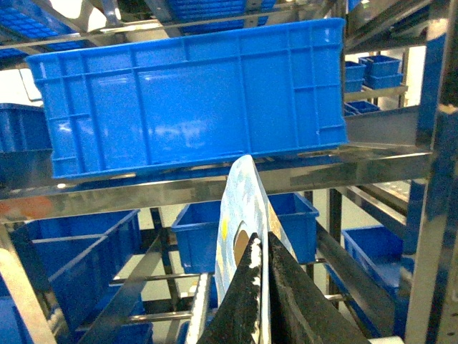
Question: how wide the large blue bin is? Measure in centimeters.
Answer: ~16.2 centimetres

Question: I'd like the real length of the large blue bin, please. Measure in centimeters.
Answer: ~39.0 centimetres

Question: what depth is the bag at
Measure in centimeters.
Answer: ~14.3 centimetres

